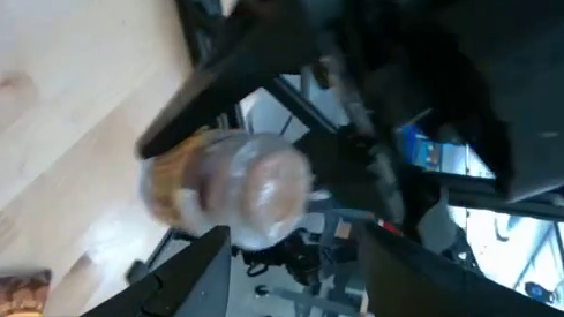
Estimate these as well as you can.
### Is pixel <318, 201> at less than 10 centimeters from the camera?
nope

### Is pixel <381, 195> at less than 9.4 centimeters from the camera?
nope

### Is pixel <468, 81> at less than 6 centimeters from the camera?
nope

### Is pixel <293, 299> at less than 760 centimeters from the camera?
yep

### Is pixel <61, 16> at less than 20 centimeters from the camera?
nope

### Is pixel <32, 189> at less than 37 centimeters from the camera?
yep

